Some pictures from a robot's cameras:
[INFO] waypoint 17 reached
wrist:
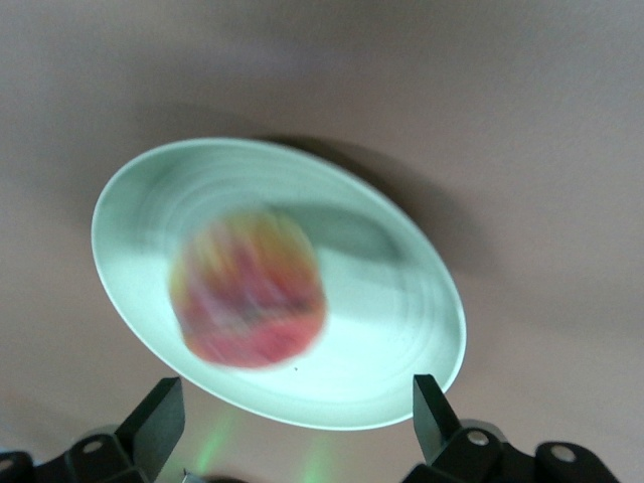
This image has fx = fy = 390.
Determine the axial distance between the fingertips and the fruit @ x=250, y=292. approximately 4.8cm
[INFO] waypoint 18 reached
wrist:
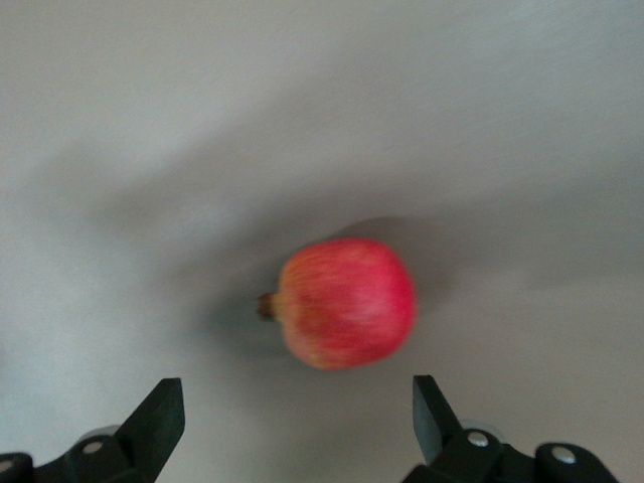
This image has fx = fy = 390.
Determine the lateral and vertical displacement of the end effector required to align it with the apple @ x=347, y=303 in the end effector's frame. right by 2.3cm / up by 2.7cm
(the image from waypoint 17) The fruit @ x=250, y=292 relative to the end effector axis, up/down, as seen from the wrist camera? up by 2.8cm
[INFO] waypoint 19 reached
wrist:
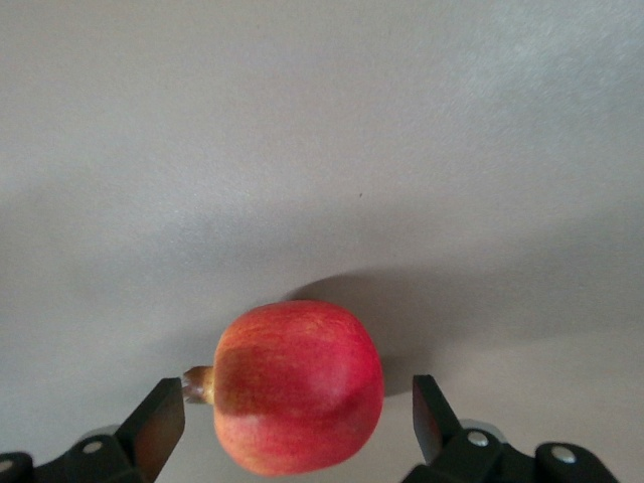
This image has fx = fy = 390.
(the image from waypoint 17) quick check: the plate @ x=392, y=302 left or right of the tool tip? right
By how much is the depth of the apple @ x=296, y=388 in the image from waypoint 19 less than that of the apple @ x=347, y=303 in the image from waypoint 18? 4.4cm
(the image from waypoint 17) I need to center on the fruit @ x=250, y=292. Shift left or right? left
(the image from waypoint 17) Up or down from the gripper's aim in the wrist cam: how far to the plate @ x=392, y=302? up by 1.9cm
